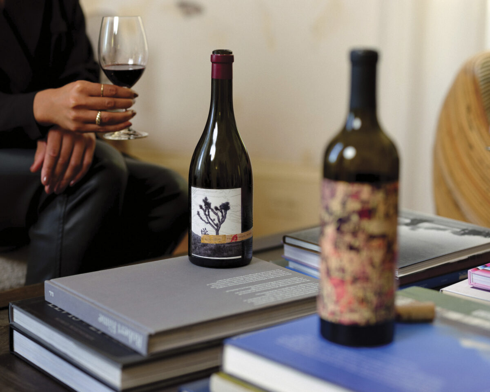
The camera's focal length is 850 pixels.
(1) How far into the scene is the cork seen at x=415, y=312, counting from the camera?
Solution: Around 91.7 centimetres
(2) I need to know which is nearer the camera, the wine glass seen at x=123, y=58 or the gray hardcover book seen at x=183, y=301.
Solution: The gray hardcover book
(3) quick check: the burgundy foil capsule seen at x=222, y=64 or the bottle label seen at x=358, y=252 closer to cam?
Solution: The bottle label
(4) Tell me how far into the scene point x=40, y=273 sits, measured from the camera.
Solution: Around 173.9 centimetres
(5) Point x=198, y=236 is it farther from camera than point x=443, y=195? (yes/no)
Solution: No
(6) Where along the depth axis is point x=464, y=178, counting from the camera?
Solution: Around 213.9 centimetres
